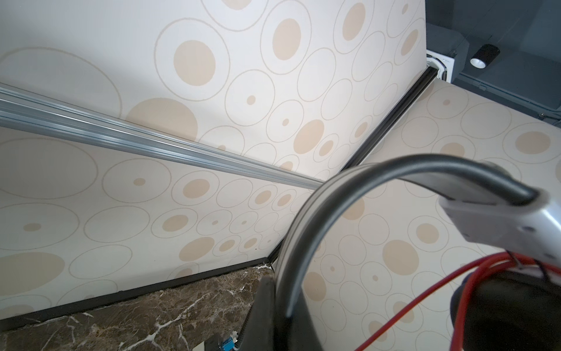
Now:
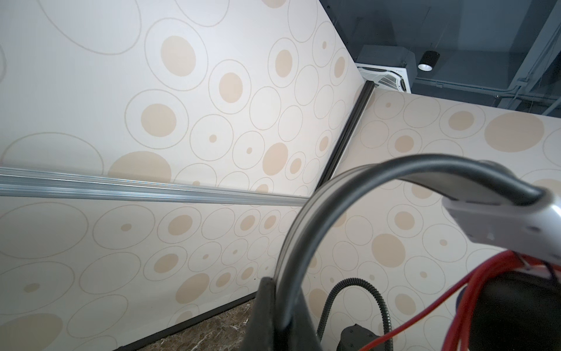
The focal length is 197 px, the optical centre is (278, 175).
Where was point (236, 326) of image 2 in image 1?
[232, 292]
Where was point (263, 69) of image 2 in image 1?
[329, 24]
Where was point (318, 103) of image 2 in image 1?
[371, 83]
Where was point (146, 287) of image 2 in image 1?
[152, 242]
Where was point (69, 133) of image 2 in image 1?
[82, 57]
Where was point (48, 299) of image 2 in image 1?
[50, 241]
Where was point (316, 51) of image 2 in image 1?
[393, 15]
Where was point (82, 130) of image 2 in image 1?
[99, 56]
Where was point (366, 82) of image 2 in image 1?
[429, 68]
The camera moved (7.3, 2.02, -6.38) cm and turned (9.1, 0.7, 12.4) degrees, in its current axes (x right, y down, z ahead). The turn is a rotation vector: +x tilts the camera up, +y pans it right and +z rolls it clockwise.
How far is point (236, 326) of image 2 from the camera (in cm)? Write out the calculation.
Match in image 1: (232, 292)
Lens distortion: small, but non-square pixels can throw off triangulation
Estimated depth ≈ 66.9 cm
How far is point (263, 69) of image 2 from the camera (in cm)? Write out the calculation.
Match in image 1: (329, 24)
Lens distortion: small, but non-square pixels can throw off triangulation
Estimated depth ≈ 46.7 cm
